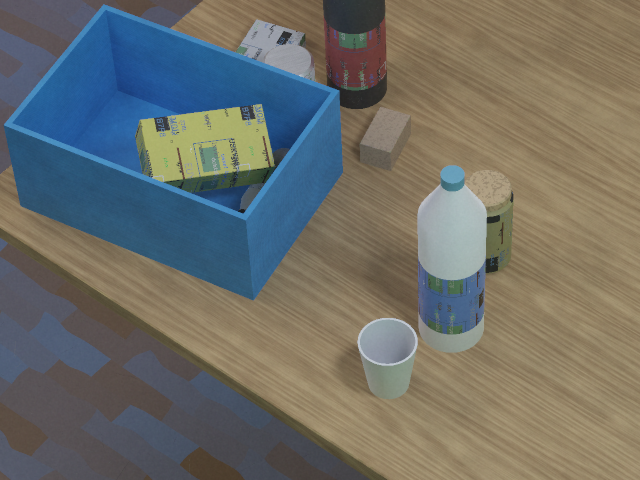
Q: For this image, determine the depth of the box at (385, 138). I need it in m. Leave out the unit.
A: 3.33
Q: Need depth of the bottle at (451, 264) from the camera. I need it in m. Leave out the unit.
A: 3.00
Q: Is the cup at (388, 356) at a shallower depth than pixel (168, 14)? Return a boolean.
A: true
Q: How far off is pixel (316, 161) from whoever took this picture, in m? Leave out the unit.
A: 3.24
